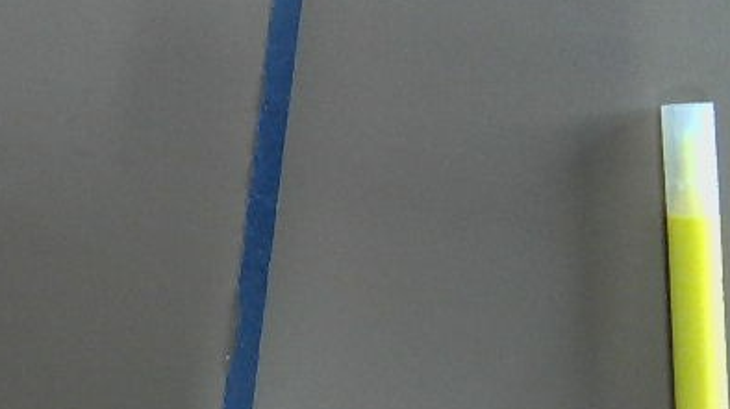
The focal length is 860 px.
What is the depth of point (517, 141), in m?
0.284
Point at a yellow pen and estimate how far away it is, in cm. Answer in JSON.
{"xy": [690, 124], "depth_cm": 27.8}
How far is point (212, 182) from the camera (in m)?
0.289
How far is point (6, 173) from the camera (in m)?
0.292
